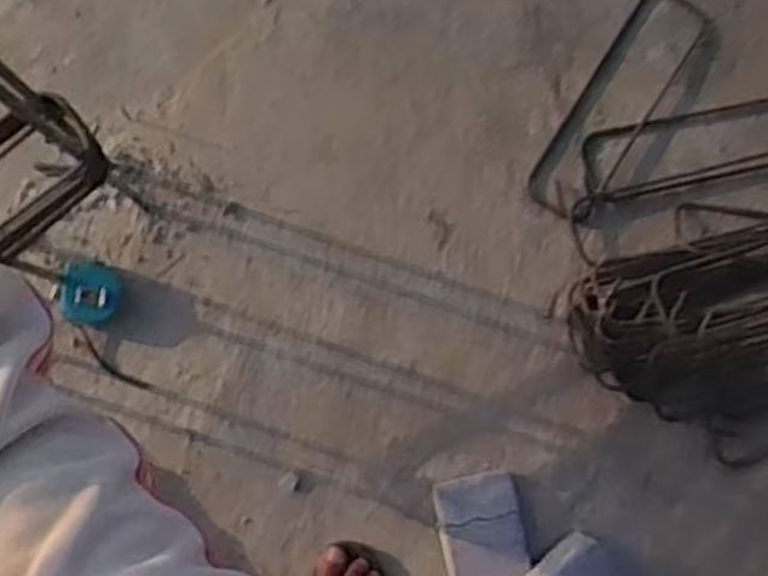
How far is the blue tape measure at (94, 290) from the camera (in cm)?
123.9
